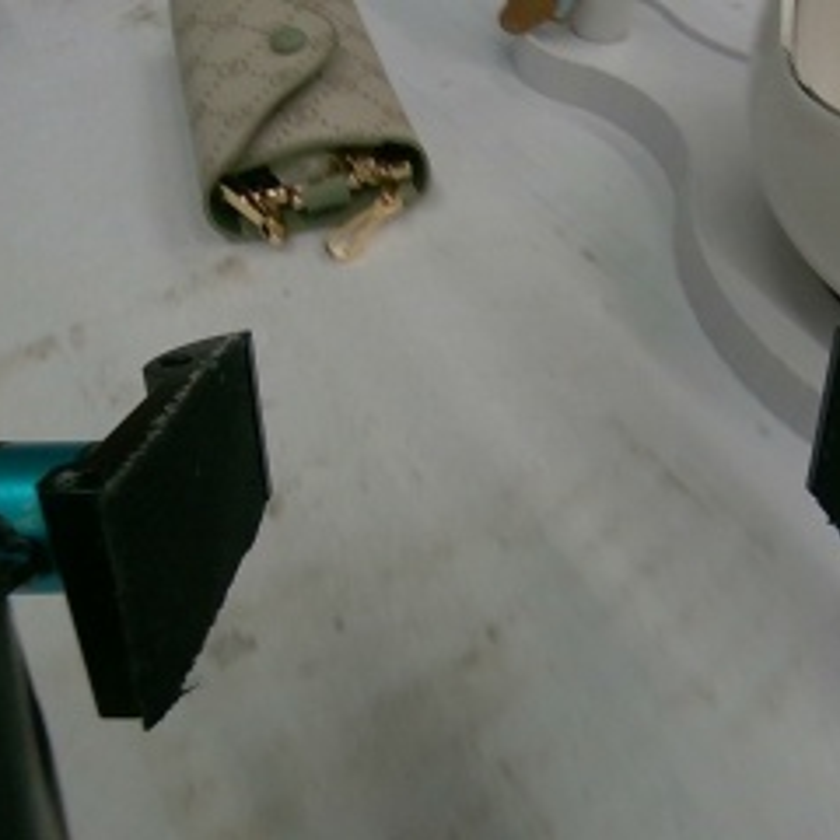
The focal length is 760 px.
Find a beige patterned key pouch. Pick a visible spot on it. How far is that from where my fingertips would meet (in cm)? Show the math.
Where the fingertips would meet: pixel (537, 477), depth ≈ 11.2 cm
Beige patterned key pouch: pixel (313, 162), depth ≈ 20.4 cm
Ahead = object depth − fingertip depth = 20.4 − 11.2 = 9.2 cm
Right of the fingertips ≈ -5.3 cm
Down from the fingertips ≈ -7.8 cm
Distance = √(ahead² + right² + down²) = √(9.2² + (-5.3)² + (-7.8)²) = 13.2 cm
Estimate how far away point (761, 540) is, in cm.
16.4
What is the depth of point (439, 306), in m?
0.20
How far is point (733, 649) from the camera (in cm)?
15.0
